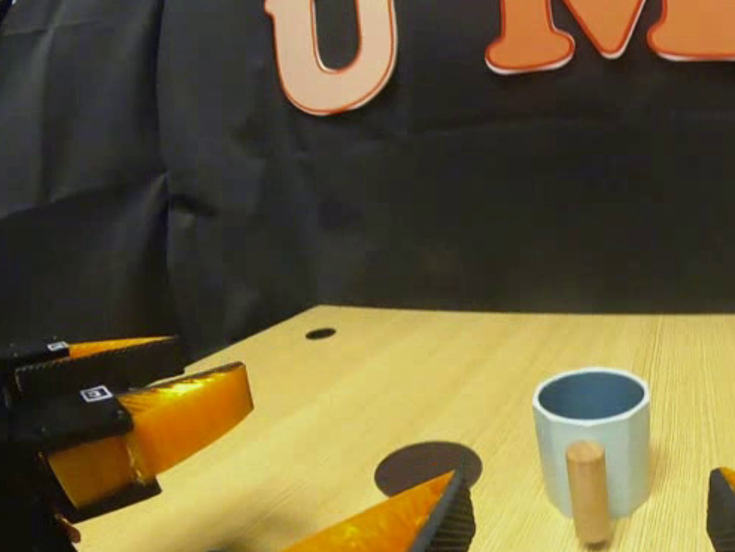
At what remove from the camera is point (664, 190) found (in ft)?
1.550

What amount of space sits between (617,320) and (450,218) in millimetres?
281

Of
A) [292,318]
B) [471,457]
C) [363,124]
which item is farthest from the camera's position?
[292,318]

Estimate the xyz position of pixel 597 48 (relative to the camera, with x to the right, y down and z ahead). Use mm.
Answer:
(235, -303, 447)

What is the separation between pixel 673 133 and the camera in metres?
0.439

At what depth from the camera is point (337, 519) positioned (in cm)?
31.9

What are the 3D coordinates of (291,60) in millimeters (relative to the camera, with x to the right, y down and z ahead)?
(-163, -388, 727)

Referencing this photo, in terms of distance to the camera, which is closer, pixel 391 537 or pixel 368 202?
pixel 391 537

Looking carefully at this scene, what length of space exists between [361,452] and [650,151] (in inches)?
18.96

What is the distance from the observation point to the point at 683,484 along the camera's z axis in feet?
0.782

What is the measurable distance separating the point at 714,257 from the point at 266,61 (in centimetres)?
79.9

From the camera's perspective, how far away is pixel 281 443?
1.491 feet

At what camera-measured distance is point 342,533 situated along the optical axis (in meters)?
0.111

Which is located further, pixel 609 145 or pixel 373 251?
pixel 373 251

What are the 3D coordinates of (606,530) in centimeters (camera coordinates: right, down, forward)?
(11.4, 16.3, 20.6)

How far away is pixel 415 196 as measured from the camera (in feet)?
2.251

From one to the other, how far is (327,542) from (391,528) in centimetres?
1.8

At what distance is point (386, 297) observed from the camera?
2.650ft

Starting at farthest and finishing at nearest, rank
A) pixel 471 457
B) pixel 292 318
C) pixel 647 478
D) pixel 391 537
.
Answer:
pixel 292 318, pixel 471 457, pixel 647 478, pixel 391 537

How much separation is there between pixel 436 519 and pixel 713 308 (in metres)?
0.567

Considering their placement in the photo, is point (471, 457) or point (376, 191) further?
point (376, 191)

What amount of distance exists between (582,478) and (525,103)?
49.5 cm

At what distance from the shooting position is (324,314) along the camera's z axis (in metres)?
0.882
